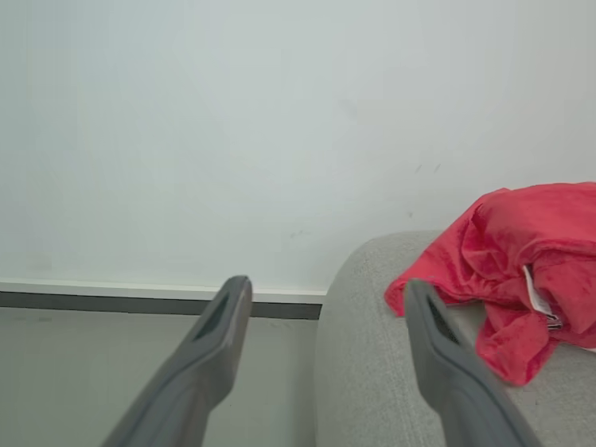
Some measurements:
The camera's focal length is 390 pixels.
Input: Distance of pixel (60,332) from the lens (inches)? Round it.
Output: The distance between the lens and pixel (60,332) is 29 inches.
Input: How far is pixel (166,269) from where the picture was taken (inches)? Round it.
Output: Pixel (166,269) appears at a camera distance of 30 inches.
Input: Can you see whether pixel (132,255) or pixel (205,64) is farther from the camera?
Output: Given pixel (132,255) and pixel (205,64), the farther one from the lens is pixel (132,255).
